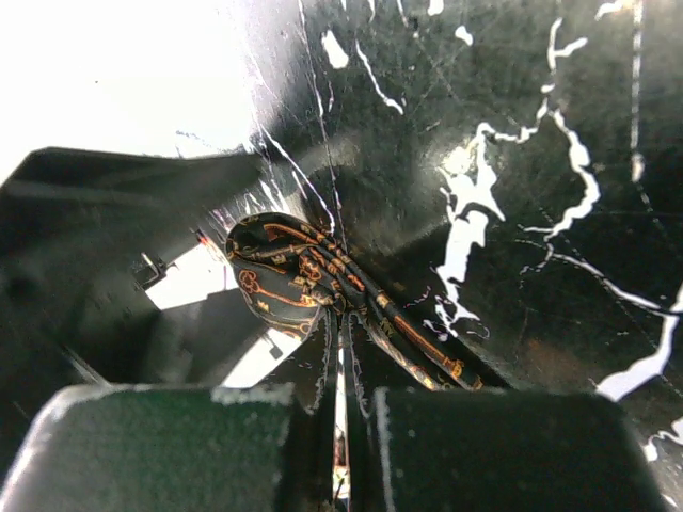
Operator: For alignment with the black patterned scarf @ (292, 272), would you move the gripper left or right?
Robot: left
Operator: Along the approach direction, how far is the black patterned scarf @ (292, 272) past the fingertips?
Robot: 1.3 cm
